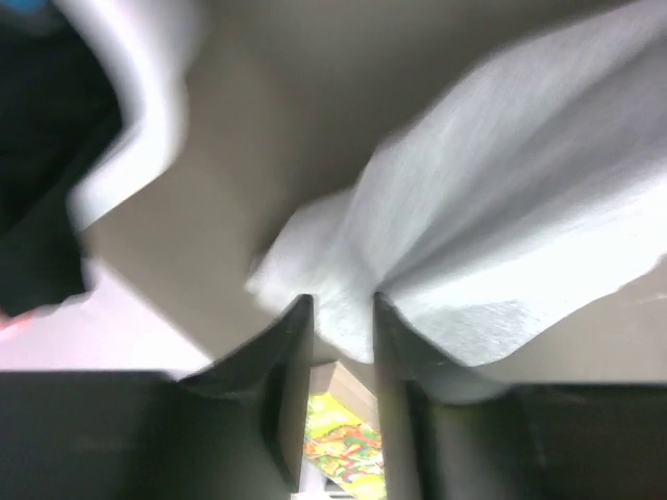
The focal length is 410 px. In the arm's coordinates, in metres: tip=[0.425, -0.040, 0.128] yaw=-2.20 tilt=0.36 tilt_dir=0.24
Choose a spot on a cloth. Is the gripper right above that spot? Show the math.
Cloth: at (58, 104)
Where the gripper would land: (376, 221)
Offset right in the picture ≈ -0.127 m
Offset up in the picture ≈ 0.056 m
Picture right, in the arm's axes = (cos(yaw), sin(yaw)) = (cos(-2.20), sin(-2.20)) = (-0.589, -0.808)
Picture up, in the arm's axes = (-sin(yaw), cos(yaw)) = (0.808, -0.589)
Move = offset right × picture right + offset up × picture up = -0.127 × (-0.589, -0.808) + 0.056 × (0.808, -0.589) = (0.120, 0.070) m
New position = tip + move = (0.425, -0.040) + (0.120, 0.070) = (0.545, 0.030) m
Distance to move = √(0.120² + 0.070²) = 0.139 m
Lined up (within 0.02 m)? 0.139 ≥ 0.02, so no
